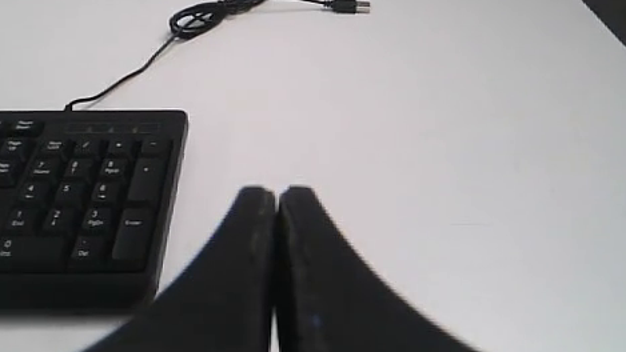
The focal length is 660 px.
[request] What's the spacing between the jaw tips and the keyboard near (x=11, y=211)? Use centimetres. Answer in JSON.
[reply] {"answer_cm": 23.4}
